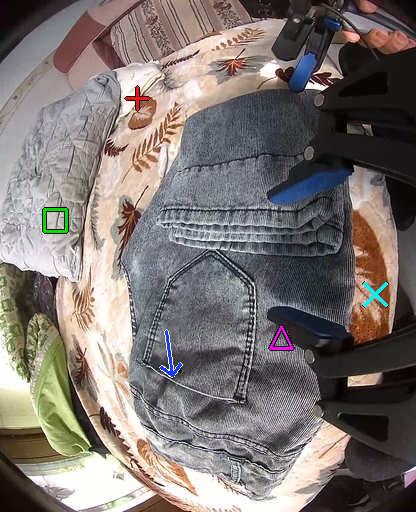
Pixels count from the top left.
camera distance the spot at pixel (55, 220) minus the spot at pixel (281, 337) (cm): 21
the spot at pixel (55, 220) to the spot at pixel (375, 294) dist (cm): 57
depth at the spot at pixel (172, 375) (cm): 15
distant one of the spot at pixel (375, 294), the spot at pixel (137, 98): spot at pixel (137, 98)
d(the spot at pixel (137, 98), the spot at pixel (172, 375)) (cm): 64
